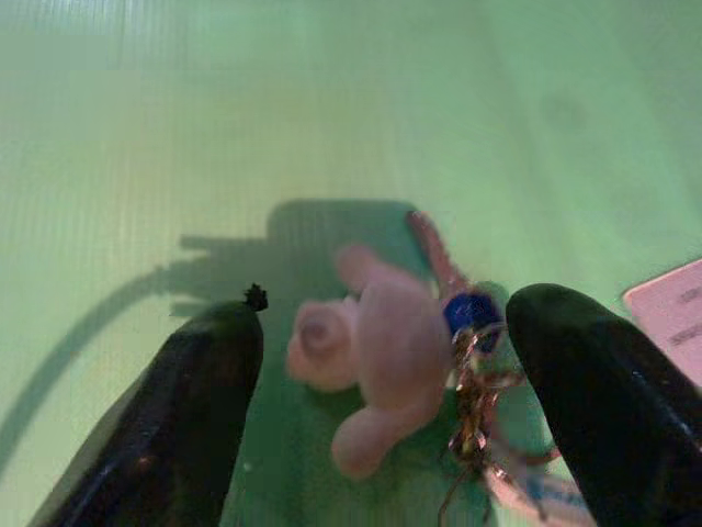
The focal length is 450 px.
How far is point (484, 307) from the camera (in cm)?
12.2
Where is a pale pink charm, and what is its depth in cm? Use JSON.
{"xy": [384, 340], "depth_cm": 11.0}
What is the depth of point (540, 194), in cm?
14.7
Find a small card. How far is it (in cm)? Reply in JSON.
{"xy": [666, 304], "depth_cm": 13.8}
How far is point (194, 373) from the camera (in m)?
0.069
